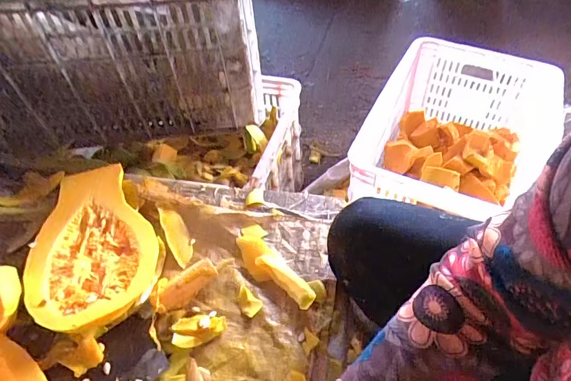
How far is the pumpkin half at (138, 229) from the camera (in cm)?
52.0
